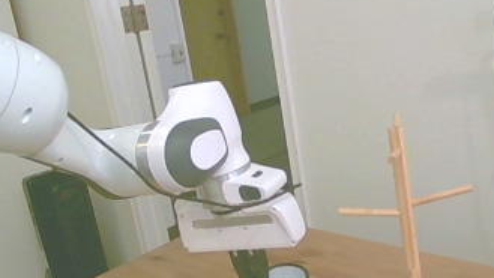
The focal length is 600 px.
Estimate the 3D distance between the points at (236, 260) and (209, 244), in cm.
4.7
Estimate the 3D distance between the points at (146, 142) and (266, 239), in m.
0.226
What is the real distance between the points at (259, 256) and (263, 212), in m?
0.078
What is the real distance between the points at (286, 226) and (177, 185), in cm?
16.7
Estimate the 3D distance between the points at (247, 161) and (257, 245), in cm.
12.3
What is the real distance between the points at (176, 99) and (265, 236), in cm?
22.8
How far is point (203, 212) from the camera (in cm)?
87.3
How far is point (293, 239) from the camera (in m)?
0.827
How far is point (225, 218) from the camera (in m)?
0.864
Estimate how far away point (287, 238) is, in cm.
83.0
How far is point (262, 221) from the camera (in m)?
0.840
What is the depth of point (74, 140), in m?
0.720
